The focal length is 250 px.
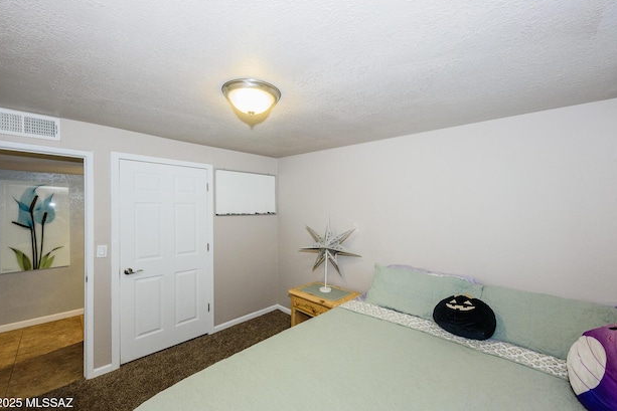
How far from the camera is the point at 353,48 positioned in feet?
3.90

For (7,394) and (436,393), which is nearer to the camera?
(436,393)

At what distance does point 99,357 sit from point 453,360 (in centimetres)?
299

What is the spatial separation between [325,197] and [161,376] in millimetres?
2538

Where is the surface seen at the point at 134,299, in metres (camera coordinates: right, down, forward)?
(-1.79, 0.97, 2.58)

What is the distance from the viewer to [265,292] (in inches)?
148

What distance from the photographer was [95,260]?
234 centimetres

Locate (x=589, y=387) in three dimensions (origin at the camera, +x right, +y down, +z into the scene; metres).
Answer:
(1.31, 0.85, 1.18)

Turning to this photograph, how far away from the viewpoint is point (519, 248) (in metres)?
2.06

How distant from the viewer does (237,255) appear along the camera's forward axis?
341 centimetres

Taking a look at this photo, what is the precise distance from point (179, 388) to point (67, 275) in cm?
374

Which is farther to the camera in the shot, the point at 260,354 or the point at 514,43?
the point at 260,354

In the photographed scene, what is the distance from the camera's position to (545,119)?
196cm

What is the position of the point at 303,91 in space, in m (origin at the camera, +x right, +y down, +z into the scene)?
(-0.03, -0.73, 1.63)

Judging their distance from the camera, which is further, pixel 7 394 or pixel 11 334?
pixel 11 334

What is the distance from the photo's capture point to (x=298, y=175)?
12.0 feet

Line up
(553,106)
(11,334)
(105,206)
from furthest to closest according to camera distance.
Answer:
(11,334) → (105,206) → (553,106)

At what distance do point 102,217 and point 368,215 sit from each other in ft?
8.89

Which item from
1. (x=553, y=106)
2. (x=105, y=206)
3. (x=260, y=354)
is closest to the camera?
(x=260, y=354)

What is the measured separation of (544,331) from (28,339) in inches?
204

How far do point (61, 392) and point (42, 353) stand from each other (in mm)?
1029

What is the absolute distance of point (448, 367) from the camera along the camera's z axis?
1.47 meters

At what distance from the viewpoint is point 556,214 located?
1.92m
